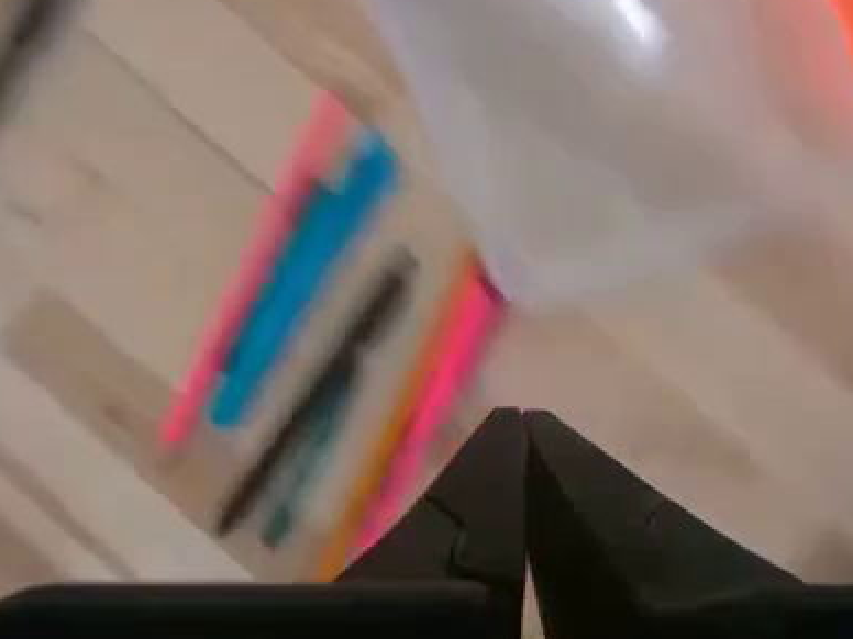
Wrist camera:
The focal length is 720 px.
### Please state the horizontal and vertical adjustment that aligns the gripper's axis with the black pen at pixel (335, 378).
left by 5.8 centimeters, down by 7.0 centimeters

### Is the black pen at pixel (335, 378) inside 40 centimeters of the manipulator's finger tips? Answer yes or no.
yes

